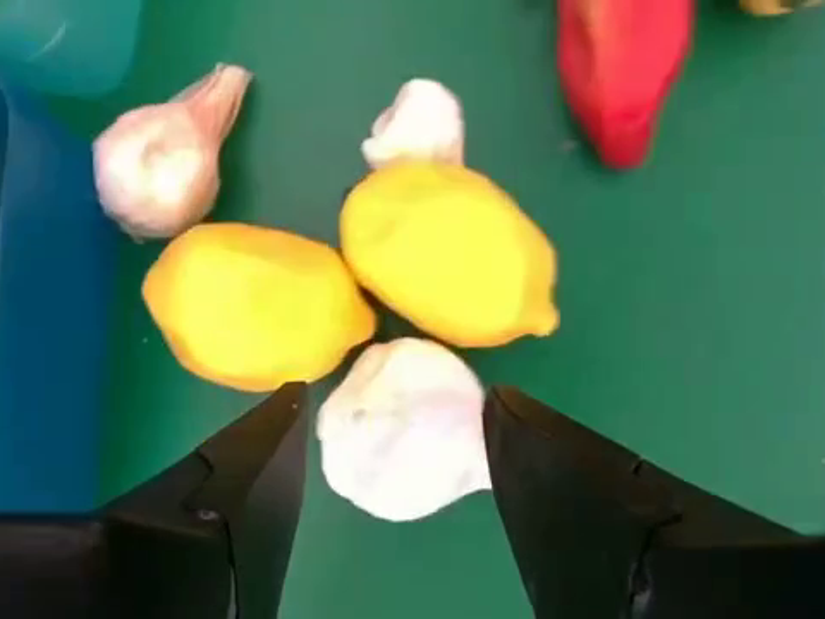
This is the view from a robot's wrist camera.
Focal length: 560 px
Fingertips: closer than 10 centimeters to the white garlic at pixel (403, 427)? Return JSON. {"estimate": true}
